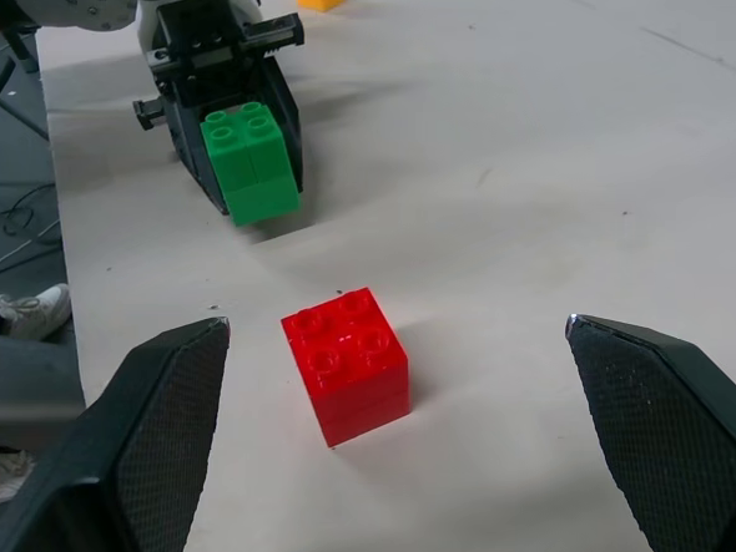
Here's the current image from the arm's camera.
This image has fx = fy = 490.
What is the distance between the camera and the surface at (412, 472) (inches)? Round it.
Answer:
6 in
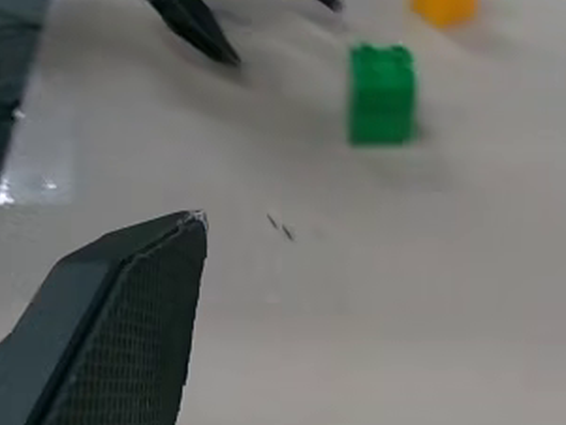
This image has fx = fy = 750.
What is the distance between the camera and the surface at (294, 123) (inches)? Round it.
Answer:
14 in
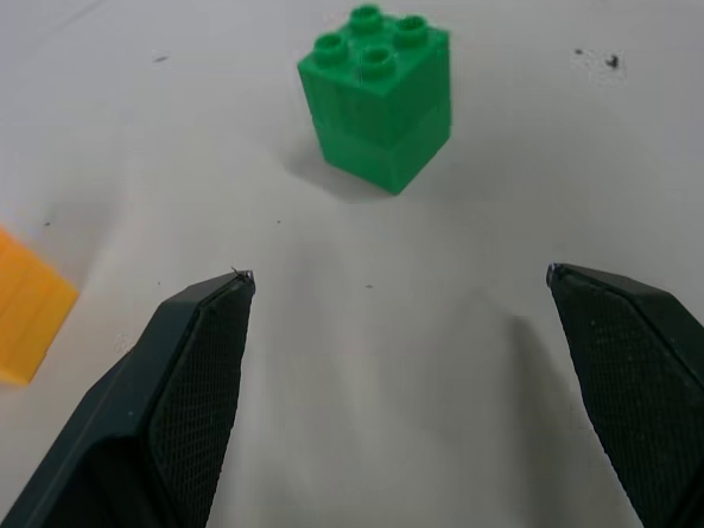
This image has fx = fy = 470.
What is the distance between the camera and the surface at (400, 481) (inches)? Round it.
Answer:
4 in
